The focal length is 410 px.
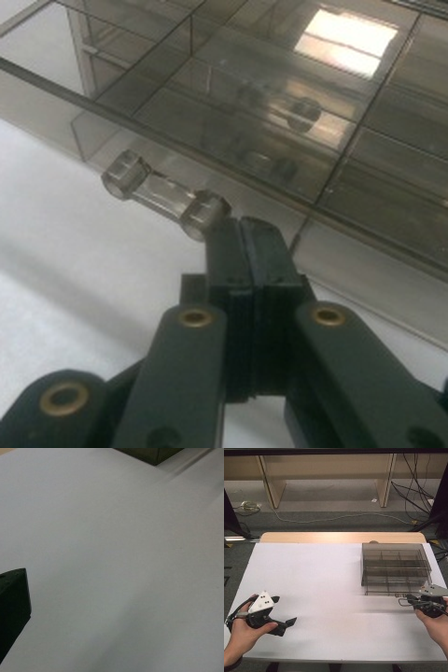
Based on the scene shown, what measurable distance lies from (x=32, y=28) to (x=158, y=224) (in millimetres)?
109

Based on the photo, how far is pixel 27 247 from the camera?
7.31 inches

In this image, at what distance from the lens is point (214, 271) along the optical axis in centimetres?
8.2

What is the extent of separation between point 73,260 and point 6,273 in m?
0.030

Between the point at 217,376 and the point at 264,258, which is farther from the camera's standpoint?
the point at 264,258

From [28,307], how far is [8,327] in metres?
0.011

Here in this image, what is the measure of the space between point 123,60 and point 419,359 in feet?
0.670

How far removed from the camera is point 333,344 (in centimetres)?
6.5

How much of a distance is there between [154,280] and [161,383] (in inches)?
5.12

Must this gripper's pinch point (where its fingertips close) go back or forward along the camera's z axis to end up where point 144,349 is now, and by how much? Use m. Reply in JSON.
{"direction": "forward", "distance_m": 0.052}

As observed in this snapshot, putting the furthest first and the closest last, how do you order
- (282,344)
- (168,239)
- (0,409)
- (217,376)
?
1. (168,239)
2. (0,409)
3. (282,344)
4. (217,376)

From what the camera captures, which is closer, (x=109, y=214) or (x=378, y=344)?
(x=378, y=344)

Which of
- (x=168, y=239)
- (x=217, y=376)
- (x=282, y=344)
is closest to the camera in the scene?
(x=217, y=376)

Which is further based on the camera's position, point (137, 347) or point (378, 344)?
point (137, 347)

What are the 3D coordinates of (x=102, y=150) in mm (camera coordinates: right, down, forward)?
(-29, -18, 96)

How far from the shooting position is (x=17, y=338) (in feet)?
0.530

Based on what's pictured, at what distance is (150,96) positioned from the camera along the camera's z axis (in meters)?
0.223

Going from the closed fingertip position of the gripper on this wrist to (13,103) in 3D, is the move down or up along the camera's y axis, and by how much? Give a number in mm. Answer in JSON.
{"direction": "up", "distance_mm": 43}

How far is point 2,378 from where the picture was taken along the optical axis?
0.153 metres

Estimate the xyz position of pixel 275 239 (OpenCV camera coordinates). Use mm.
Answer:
(12, 4, 93)

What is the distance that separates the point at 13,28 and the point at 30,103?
0.080 meters

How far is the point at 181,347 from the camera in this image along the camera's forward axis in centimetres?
6.3

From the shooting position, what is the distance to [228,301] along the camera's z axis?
7.8cm

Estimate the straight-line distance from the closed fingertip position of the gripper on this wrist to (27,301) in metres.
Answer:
0.109

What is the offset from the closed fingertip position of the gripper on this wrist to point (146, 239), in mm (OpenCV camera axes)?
(-40, 1, 82)

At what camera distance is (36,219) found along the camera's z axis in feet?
0.639

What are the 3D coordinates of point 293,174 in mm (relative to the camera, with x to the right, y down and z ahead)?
(34, -24, 202)
